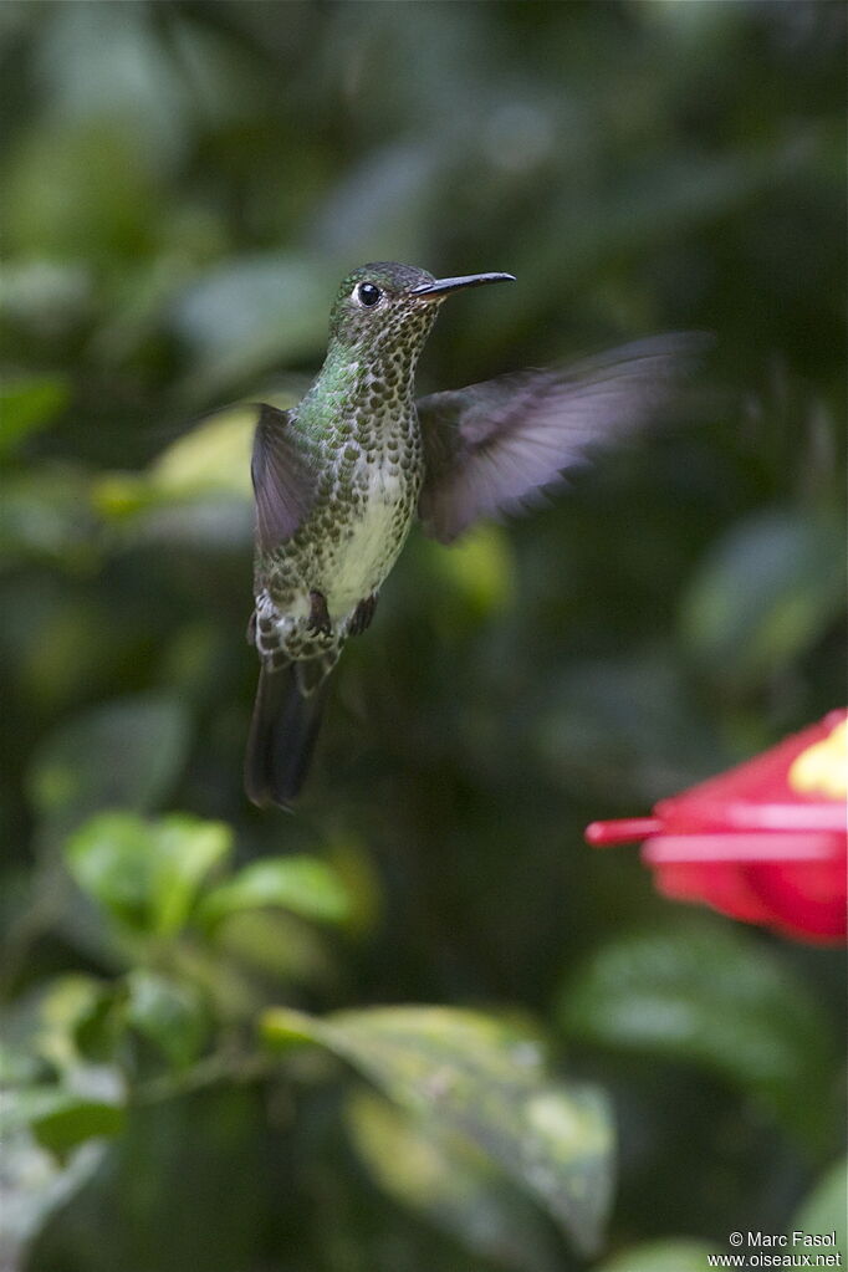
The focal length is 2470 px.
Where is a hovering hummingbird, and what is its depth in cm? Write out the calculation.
Pixel: (398, 480)
Edges: (245, 785), (512, 277)
Size in the image = √((512 − 245)² + (785 − 277)²) = 574 px
Physical size ≈ 8.4 cm
Distance from the camera = focal length × physical size / size in the image = 2470 × 8.4 / 574 = 36.1 cm
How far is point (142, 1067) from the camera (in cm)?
51.7
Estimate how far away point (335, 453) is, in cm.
35.6
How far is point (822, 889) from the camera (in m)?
0.411
